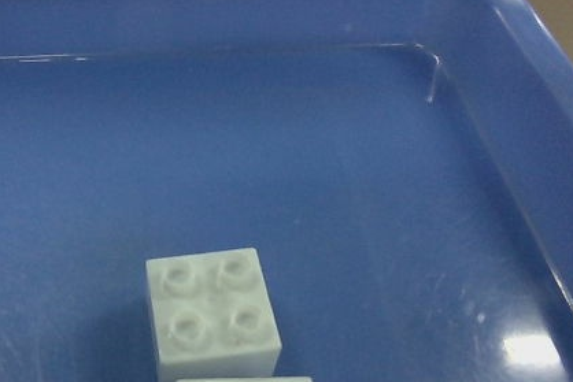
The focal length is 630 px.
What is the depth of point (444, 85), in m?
0.258
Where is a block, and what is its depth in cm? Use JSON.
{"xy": [214, 325], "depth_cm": 16.7}
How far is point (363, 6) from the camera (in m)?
0.259
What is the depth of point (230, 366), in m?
0.167
